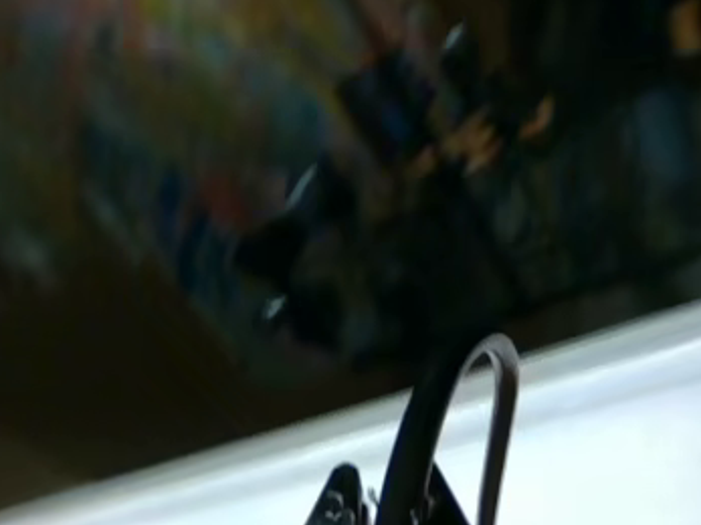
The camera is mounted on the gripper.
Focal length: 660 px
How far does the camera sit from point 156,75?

139.0 centimetres.

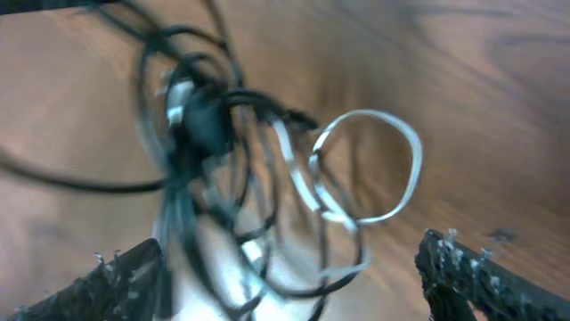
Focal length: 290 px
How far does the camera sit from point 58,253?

33.8 centimetres.

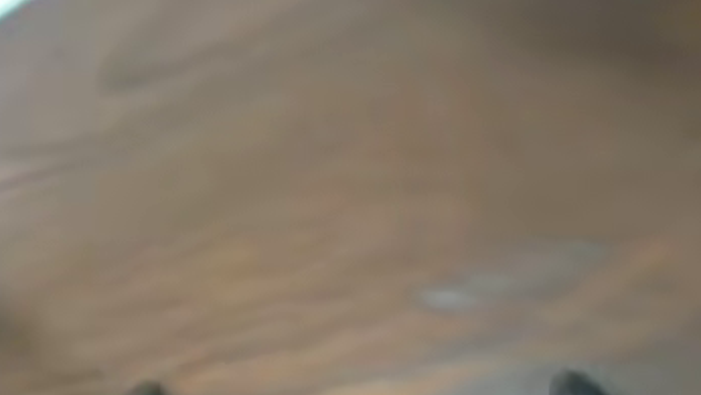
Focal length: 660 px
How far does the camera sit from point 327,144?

35.8 centimetres.

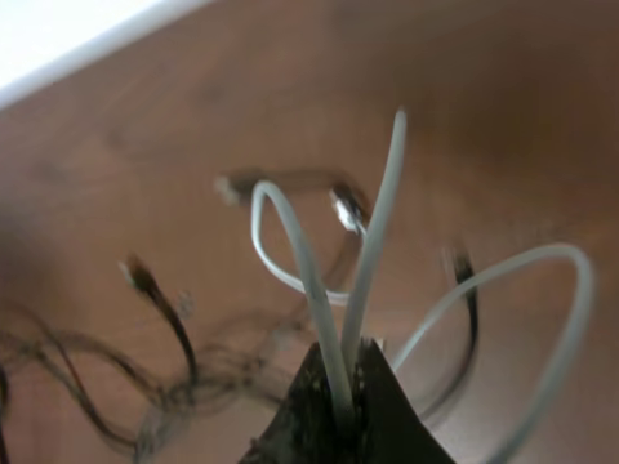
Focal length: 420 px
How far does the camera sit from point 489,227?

27.8 centimetres.

